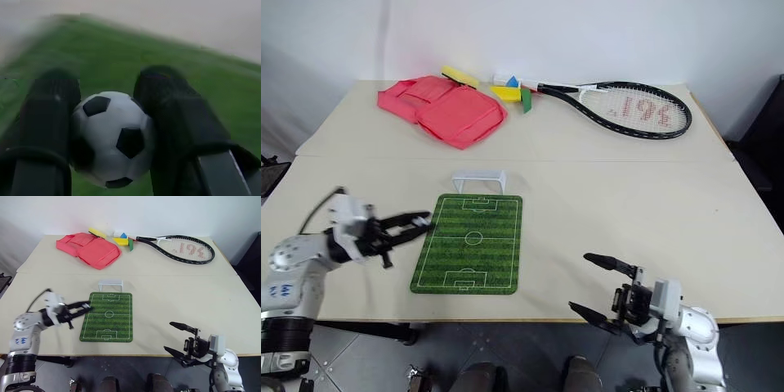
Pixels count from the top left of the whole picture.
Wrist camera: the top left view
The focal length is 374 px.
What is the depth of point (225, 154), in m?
0.065
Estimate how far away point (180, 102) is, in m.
0.077
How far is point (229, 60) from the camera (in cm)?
24.8
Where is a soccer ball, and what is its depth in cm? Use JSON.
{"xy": [112, 137], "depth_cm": 7.7}
